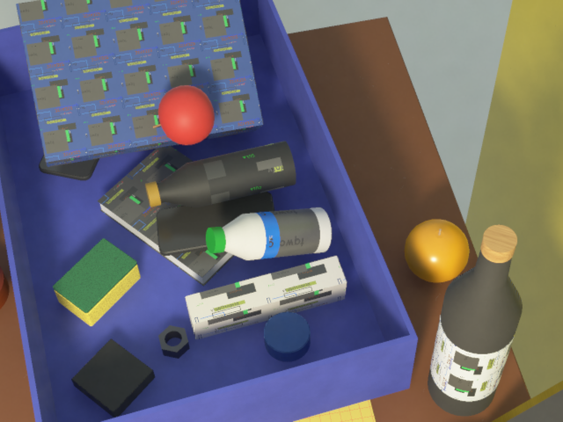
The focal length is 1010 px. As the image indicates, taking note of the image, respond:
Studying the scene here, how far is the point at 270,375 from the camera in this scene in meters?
1.037

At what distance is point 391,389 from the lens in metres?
1.143

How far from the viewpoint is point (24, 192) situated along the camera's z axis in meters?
1.328

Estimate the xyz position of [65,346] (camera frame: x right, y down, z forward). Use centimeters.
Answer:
(-25.7, 16.2, 119.4)

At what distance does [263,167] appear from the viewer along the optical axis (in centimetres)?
123.8

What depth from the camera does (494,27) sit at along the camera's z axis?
107.57 inches

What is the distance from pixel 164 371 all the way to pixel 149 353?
31 millimetres

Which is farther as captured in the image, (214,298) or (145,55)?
(145,55)

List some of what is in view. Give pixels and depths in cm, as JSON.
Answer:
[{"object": "bottle", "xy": [476, 329], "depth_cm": 98.0}, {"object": "box", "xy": [130, 70], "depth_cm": 127.9}]

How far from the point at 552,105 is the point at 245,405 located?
0.681 meters

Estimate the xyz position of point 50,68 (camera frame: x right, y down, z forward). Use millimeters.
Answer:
(-289, -179, 1259)

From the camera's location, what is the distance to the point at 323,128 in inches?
48.20

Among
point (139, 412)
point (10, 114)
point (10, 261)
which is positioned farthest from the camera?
point (10, 114)

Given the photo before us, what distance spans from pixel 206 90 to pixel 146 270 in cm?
24.3

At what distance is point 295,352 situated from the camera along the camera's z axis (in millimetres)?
1159

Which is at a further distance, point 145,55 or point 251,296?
point 145,55

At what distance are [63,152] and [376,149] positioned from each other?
16.25 inches

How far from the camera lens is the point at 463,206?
2.398 m
